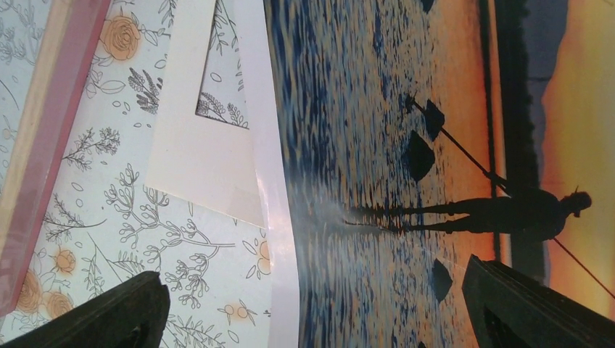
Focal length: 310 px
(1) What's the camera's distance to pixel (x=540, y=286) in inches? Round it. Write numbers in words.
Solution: three inches
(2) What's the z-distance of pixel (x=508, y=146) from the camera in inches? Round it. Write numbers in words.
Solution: five inches
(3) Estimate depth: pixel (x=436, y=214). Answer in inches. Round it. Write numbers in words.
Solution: six inches
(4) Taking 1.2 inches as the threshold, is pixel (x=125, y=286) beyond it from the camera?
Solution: yep
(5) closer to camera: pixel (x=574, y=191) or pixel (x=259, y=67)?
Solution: pixel (x=574, y=191)
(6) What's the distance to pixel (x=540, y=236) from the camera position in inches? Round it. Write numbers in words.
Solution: five inches
